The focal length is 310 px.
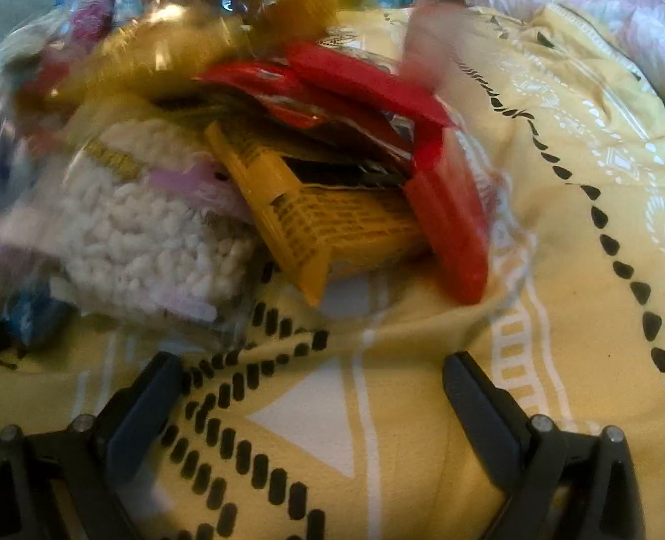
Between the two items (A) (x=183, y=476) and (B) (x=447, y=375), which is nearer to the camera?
(A) (x=183, y=476)

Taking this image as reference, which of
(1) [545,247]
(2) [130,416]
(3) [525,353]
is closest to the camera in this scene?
(2) [130,416]

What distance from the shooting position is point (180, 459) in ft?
0.256

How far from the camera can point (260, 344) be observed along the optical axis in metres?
0.108

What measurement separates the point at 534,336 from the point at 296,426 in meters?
0.092

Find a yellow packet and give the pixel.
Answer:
(330, 223)

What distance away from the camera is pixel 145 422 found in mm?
68

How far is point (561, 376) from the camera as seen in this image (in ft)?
0.278

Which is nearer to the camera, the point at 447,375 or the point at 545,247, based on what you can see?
the point at 447,375

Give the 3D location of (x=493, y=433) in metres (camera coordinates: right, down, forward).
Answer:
(0.046, 0.045, 0.070)

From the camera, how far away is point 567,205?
147 mm

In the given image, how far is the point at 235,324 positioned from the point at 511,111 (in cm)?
31.1

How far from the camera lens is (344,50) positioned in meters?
0.389

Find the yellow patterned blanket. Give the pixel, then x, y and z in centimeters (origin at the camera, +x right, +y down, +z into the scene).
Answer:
(563,264), at (11.2, -0.3, 11.9)

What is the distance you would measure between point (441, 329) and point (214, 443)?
0.277 ft

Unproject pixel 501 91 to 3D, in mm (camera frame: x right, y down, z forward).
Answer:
(203, -208, 280)

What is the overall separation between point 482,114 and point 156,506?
0.334 meters

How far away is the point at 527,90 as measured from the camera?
286 millimetres

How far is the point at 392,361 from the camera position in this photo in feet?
0.334

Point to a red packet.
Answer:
[447,223]
